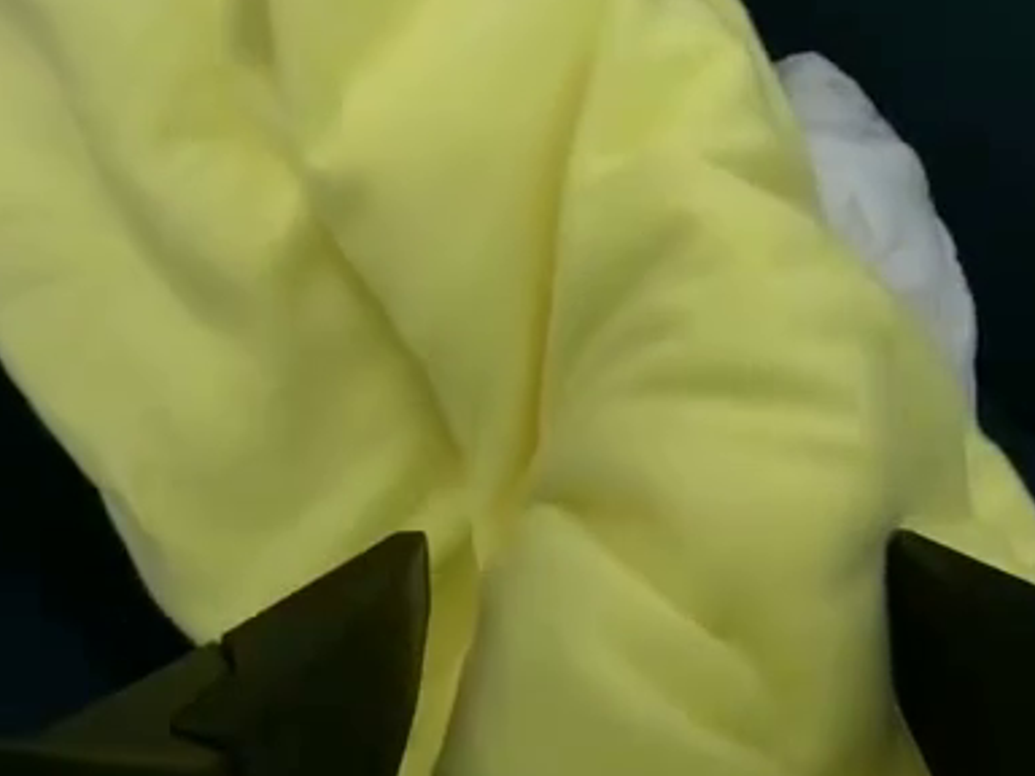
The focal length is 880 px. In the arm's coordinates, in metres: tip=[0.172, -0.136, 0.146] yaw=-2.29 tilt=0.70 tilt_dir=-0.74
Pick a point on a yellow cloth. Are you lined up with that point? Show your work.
Yellow cloth: pixel (532, 354)
Where the gripper would land, going straight down: (644, 567)
Error right in the picture: about -0.014 m
Error up in the picture: about 0.026 m
Picture right, in the arm's axes = (cos(yaw), sin(yaw)) = (cos(-2.29), sin(-2.29)) = (-0.659, -0.752)
Picture up, in the arm's axes = (-sin(yaw), cos(yaw)) = (0.752, -0.659)
Move = error right * picture right + error up * picture up = -0.014 * (-0.659, -0.752) + 0.026 * (0.752, -0.659) = (0.029, -0.007) m
Target = tip + move = (0.172, -0.136) + (0.029, -0.007) = (0.201, -0.143) m
Length of the move = sqrt(0.029^2 + (-0.007)^2) = 0.030 m
Lined up (within 0.02 m)? 0.030 >= 0.02, so no
